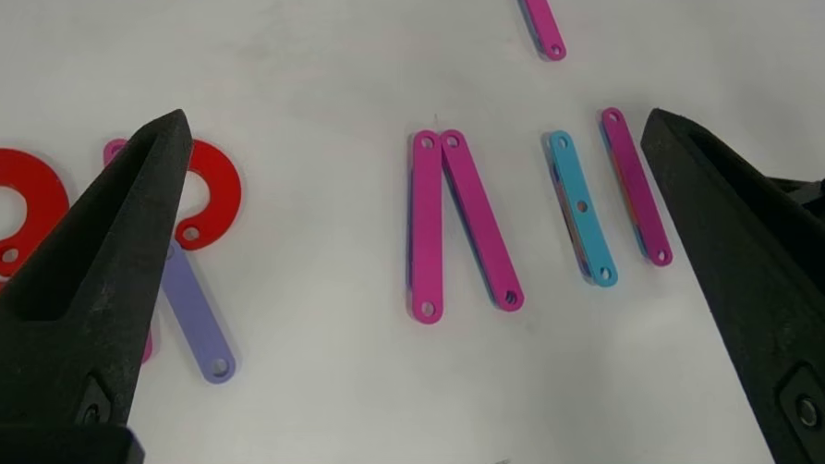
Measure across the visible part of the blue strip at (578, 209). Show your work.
True size ≈ 11.6 cm
Edges: (553, 133), (604, 285)
Size in pixels = √((604 - 553)² + (285 - 133)²) = 160 px
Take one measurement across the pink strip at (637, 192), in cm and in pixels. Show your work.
True size ≈ 12.8 cm
Edges: (609, 107), (661, 265)
Size in pixels = √((661 - 609)² + (265 - 107)²) = 166 px
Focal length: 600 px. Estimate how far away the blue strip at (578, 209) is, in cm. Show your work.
Distance from the camera = focal length × true size / size in pixels = 600 × 11.6 / 160 = 43.5 cm
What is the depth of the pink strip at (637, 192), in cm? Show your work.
Distance from the camera = focal length × true size / size in pixels = 600 × 12.8 / 166 = 46.3 cm
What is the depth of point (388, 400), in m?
0.351
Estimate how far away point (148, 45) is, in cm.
38.3
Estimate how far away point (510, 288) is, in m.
0.392
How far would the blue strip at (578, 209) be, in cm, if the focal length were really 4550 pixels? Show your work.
Distance from the camera = focal length × true size / size in pixels = 4550 × 11.6 / 160 = 329.9 cm
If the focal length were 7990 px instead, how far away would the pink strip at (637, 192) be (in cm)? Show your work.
Distance from the camera = focal length × true size / size in pixels = 7990 × 12.8 / 166 = 616.1 cm
